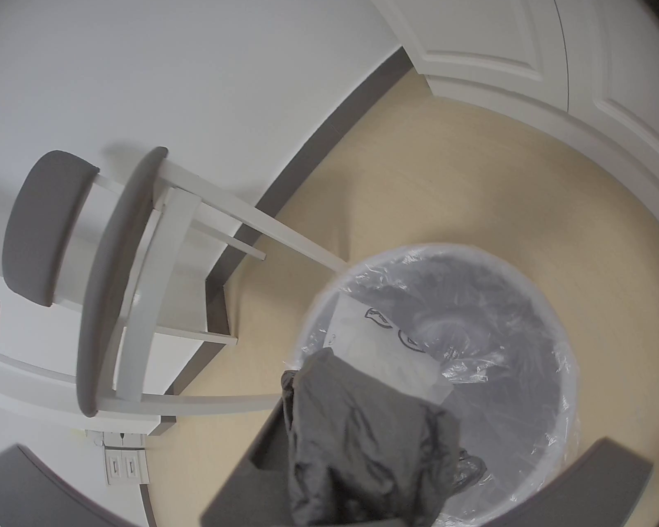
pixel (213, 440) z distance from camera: 0.597 meters
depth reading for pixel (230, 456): 0.517 meters
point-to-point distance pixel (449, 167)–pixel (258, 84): 0.556 meters
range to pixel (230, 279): 0.873 meters
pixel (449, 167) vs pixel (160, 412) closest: pixel (160, 412)
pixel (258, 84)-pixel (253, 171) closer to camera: pixel (258, 84)
